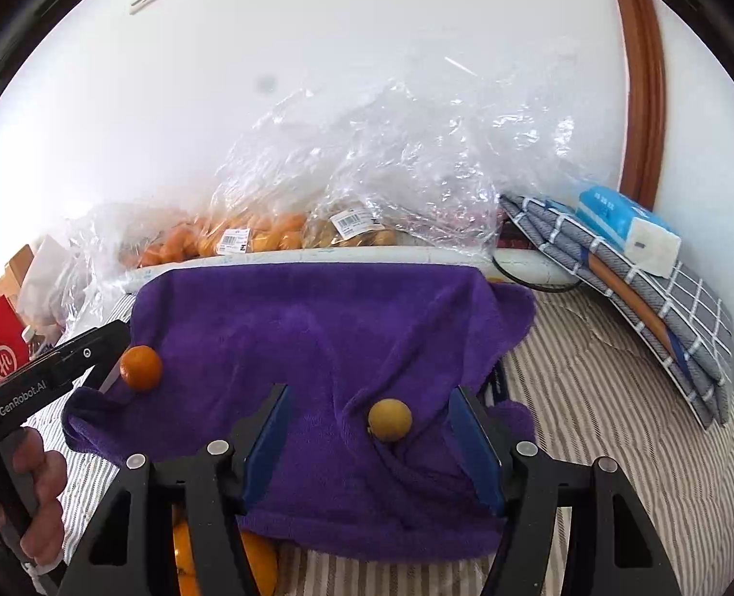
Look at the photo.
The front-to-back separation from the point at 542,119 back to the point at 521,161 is 3.1 cm.
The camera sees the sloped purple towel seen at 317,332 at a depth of 23.0 cm.
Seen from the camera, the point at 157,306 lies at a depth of 25.6 cm.
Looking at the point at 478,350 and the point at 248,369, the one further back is the point at 248,369.
